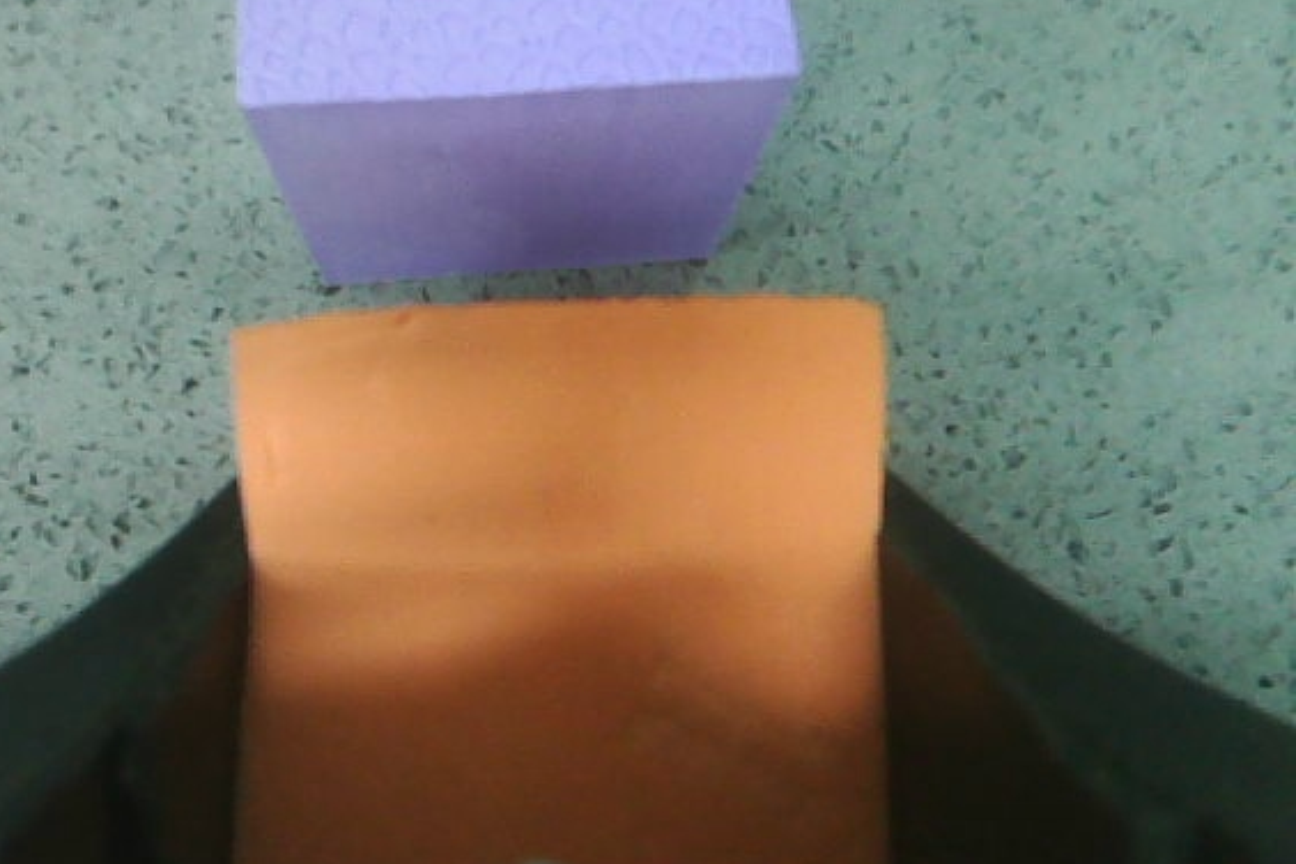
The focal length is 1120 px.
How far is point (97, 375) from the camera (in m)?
0.17
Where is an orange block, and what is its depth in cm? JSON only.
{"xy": [564, 536], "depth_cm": 9.4}
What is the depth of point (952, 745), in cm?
8.3
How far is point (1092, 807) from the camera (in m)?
0.07
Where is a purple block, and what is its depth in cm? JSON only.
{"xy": [522, 58], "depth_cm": 11.9}
